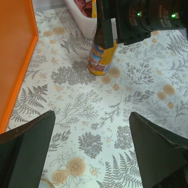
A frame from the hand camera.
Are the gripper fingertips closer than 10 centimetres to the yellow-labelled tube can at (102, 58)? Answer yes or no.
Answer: no
